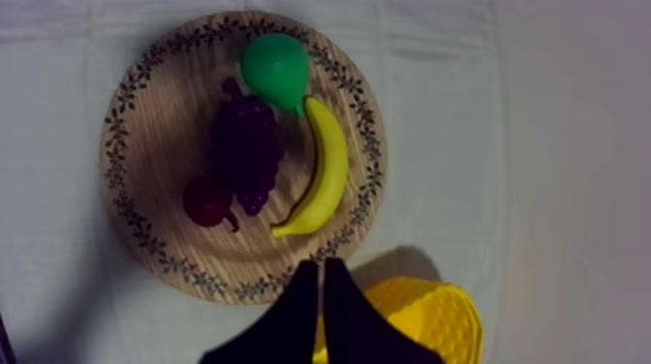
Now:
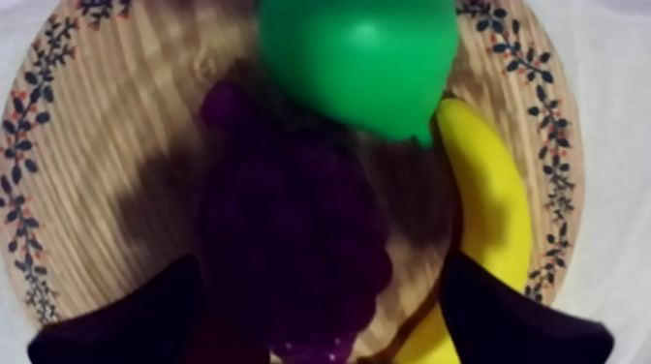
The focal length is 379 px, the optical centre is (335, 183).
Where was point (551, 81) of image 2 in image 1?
[362, 92]
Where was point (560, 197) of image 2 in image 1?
[371, 147]
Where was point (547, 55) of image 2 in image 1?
[360, 81]
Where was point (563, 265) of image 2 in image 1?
[380, 186]
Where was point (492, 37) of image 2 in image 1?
[332, 73]
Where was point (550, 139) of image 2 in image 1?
[362, 119]
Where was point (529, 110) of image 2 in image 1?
[350, 105]
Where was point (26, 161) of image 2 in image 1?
[129, 103]
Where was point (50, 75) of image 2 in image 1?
[149, 69]
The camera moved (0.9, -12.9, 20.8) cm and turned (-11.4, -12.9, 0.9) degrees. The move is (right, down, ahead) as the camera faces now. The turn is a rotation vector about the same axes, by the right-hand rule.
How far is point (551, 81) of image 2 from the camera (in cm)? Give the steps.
Match in image 1: (362, 92)
Lens distortion: too large to triangulate
Depth ≈ 15.8 cm
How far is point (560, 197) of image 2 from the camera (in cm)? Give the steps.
Match in image 1: (371, 147)
Lens distortion: too large to triangulate
Depth ≈ 17.7 cm
